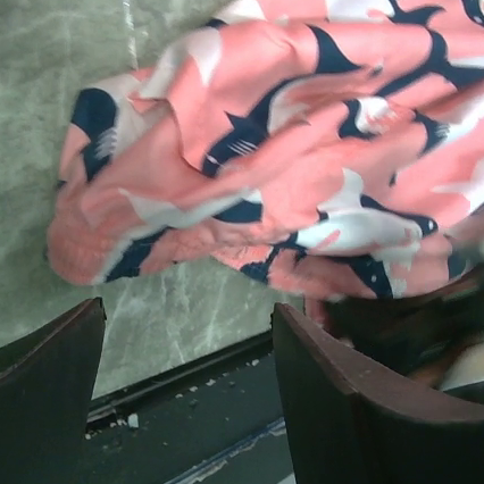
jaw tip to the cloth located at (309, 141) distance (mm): 110
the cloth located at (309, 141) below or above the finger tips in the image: above
